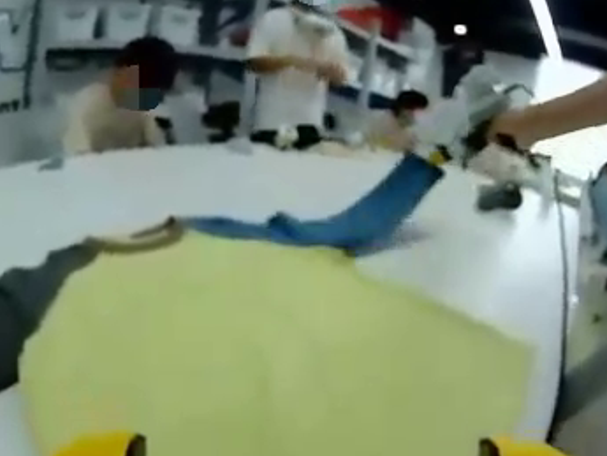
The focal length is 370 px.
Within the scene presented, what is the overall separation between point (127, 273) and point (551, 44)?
5.376 metres

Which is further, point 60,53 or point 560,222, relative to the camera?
point 60,53

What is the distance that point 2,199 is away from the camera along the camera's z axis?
1.702 ft

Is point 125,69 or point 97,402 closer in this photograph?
point 97,402

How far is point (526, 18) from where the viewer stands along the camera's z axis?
12.085 ft

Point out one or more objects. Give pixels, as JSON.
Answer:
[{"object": "blue sleeve", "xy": [335, 222]}]

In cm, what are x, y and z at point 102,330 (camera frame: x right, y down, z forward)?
(-15.3, 7.3, 24.7)

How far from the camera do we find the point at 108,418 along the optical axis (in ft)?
0.571

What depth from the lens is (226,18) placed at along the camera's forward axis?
2.931m

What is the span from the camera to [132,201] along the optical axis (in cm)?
56.6

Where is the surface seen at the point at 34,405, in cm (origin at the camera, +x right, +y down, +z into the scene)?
(-16.8, 10.2, 16.7)

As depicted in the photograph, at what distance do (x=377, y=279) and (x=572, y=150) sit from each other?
5.145 m

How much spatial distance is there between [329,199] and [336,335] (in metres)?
0.452

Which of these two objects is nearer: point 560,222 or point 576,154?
point 560,222

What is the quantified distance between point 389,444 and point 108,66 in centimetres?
289.7

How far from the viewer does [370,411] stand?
0.712ft

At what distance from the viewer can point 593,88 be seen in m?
0.326

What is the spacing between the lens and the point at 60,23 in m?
1.567
